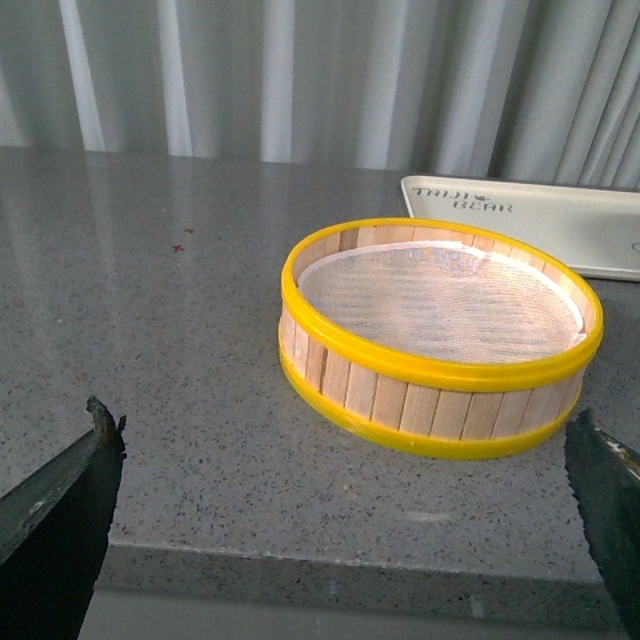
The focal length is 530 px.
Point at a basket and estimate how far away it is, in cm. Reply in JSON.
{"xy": [430, 403], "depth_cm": 29.6}
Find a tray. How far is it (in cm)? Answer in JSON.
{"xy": [607, 234], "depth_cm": 64.8}
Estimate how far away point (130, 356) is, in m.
0.385
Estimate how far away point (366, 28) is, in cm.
72.6
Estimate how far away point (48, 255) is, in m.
0.516
